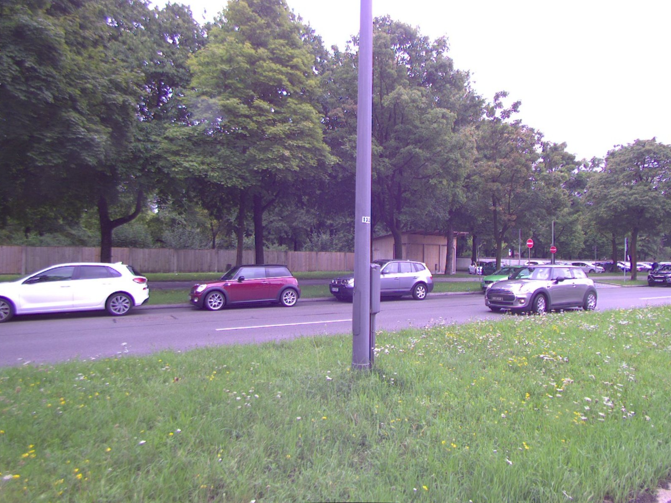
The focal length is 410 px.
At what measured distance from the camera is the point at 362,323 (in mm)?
9237

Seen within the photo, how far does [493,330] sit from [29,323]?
396 inches

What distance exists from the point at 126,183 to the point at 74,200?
3541 mm

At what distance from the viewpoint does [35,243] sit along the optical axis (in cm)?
2842

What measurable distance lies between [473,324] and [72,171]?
53.4 ft

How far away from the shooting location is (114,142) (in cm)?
1414

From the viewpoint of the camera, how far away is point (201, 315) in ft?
35.7

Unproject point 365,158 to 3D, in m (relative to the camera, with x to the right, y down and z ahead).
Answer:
(0.31, -0.90, 4.16)

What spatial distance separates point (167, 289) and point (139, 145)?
18.9 feet

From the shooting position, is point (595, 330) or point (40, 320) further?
point (40, 320)

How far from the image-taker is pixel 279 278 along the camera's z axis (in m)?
14.2

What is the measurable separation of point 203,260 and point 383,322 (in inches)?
1060

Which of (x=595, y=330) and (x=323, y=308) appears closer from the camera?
(x=595, y=330)

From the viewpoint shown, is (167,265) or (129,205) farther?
(167,265)

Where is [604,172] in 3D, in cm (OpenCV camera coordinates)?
(2196, -620, 3280)

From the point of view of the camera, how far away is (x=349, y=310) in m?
4.03

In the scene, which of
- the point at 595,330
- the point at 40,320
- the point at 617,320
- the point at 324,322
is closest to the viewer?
the point at 595,330

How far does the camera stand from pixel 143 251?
104 feet

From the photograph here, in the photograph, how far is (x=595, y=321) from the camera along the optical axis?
25.6ft

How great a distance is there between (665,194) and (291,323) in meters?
36.9

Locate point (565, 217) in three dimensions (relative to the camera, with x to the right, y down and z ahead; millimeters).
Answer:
(23214, -3286, 40564)

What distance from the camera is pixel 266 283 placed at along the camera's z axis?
45.6ft

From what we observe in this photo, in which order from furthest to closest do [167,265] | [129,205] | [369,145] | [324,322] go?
[167,265]
[129,205]
[324,322]
[369,145]
